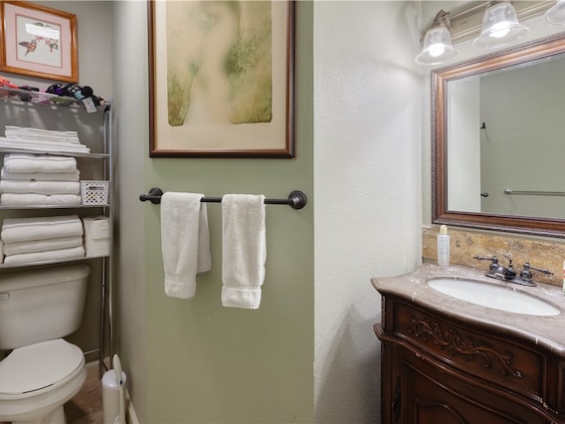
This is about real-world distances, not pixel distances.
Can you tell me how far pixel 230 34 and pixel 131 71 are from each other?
0.69 metres

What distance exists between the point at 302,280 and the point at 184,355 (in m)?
0.63

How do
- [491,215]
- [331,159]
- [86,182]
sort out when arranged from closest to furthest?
[331,159] < [491,215] < [86,182]

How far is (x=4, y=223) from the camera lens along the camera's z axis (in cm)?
157

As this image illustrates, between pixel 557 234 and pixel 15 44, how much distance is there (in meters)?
2.76

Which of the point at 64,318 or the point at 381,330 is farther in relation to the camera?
the point at 64,318

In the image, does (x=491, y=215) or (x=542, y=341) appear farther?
(x=491, y=215)

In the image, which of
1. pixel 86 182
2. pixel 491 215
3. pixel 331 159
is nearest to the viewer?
pixel 331 159

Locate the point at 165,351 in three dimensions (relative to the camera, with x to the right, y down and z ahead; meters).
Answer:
(-0.49, 0.59, 1.27)

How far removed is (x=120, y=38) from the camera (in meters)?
1.71

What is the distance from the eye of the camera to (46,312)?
1.69 meters

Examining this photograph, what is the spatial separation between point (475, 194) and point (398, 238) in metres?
0.37

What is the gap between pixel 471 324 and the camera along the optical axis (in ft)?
2.53

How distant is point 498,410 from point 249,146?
3.40 feet

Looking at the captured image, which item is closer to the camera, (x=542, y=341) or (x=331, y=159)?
(x=542, y=341)

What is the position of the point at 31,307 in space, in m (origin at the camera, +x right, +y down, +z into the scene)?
(-1.38, 0.52, 1.65)

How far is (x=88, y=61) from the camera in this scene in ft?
6.30

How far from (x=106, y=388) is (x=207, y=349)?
765mm

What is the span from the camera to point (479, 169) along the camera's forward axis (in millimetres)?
1282

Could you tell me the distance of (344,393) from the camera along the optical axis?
1.09 m

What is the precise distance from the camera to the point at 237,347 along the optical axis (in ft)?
3.71

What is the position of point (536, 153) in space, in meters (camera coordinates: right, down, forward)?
(0.95, -0.22, 1.13)

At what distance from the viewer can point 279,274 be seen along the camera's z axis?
1.05 metres
